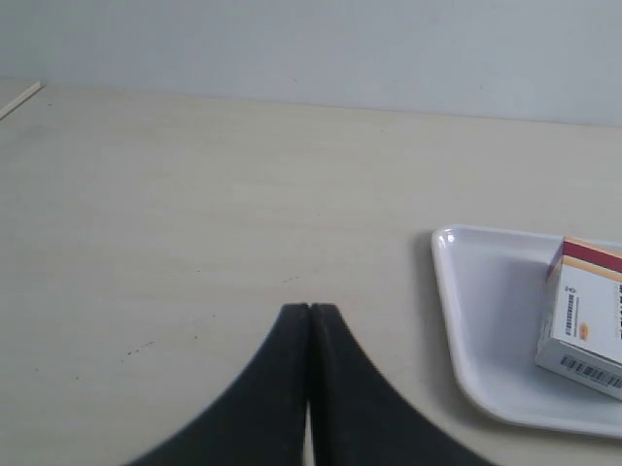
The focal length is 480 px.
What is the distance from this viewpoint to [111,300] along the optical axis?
1.152 feet

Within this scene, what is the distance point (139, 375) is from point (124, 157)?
285 mm

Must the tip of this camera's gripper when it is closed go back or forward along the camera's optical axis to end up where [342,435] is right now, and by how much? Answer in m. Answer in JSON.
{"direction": "back", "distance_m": 0.055}

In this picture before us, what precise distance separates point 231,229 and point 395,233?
149 millimetres

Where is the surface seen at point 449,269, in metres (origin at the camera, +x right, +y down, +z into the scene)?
(0.117, 0.048, 0.398)

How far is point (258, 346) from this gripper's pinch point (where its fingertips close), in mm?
219

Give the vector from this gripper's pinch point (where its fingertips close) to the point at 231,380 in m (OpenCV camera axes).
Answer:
(-0.051, 0.075, 0.184)

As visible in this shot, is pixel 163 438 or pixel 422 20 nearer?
pixel 163 438

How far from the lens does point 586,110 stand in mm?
662

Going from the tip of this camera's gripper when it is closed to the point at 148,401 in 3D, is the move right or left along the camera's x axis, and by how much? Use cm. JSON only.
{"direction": "left", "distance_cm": 9.8}

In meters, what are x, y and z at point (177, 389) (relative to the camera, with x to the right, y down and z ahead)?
(-0.081, 0.110, 0.296)

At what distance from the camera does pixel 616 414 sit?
0.988ft

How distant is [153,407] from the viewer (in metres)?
0.29

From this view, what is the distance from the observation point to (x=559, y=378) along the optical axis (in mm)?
320

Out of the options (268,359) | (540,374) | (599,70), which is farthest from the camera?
(599,70)

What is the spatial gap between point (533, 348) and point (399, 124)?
0.37m

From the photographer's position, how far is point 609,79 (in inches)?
25.01

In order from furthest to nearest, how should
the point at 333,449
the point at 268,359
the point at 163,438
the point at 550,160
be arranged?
the point at 550,160, the point at 163,438, the point at 268,359, the point at 333,449

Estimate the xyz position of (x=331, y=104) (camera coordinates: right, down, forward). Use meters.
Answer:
(0.032, -0.151, 0.671)

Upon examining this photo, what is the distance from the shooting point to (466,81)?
0.65 metres

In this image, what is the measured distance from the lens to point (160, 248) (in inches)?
15.86

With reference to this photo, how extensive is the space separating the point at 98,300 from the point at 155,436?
0.394 ft

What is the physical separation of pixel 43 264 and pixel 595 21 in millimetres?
658

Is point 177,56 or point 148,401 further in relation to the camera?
point 177,56

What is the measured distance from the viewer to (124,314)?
342 millimetres

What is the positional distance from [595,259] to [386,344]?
180mm

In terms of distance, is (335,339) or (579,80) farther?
(579,80)
